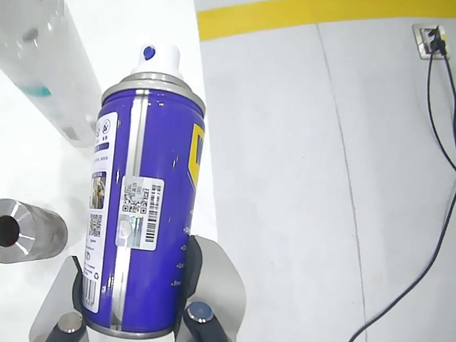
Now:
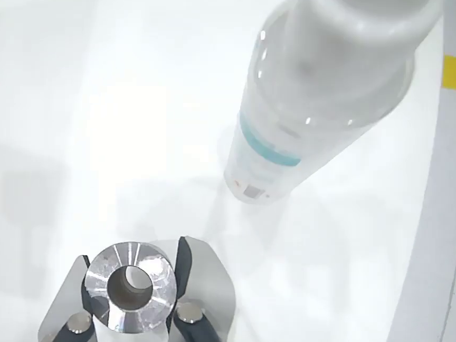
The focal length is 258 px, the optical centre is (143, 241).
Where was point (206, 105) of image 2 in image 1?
hidden
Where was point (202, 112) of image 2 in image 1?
hidden
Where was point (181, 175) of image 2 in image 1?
[33, 143]
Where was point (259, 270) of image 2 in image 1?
hidden
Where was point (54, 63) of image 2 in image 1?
out of view
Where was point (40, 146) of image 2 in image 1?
out of view
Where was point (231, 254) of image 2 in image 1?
[90, 190]
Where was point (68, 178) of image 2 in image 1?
out of view
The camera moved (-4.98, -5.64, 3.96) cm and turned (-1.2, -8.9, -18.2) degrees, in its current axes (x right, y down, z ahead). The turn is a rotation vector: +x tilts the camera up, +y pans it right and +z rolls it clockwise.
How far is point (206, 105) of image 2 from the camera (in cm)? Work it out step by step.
In image 1: hidden, so can't triangulate
Depth ~ 15.9 cm
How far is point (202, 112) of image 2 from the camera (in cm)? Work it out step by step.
In image 1: hidden, so can't triangulate
Depth ~ 16.0 cm
